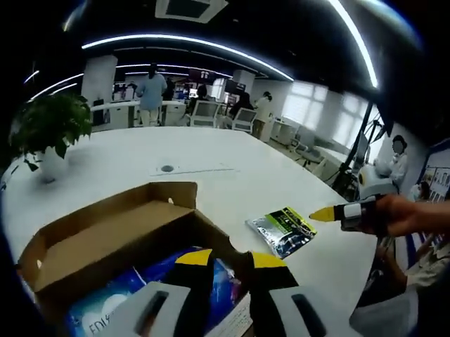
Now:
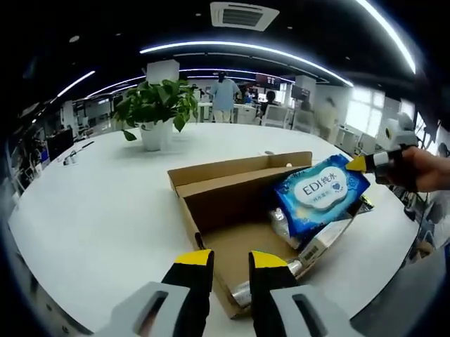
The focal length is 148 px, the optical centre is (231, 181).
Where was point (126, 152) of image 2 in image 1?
[33, 183]
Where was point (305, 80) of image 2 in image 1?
[243, 75]
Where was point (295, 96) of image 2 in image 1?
[229, 90]
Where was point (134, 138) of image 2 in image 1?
[36, 167]
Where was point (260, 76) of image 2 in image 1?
[193, 71]
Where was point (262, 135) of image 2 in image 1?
[172, 140]
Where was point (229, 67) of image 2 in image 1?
[165, 62]
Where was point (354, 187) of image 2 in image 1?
hidden
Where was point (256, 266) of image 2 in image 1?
on the gripper
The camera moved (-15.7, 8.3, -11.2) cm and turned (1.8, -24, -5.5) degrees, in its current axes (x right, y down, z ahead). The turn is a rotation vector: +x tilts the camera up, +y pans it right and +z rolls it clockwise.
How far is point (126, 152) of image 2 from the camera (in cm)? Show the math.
Same point in image 1: (33, 183)
Lens distortion: too large to triangulate
Estimated depth ≈ 53.7 cm
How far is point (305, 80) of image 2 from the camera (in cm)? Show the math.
Same point in image 1: (243, 75)
Lens distortion: too large to triangulate
Estimated depth ≈ 382.7 cm
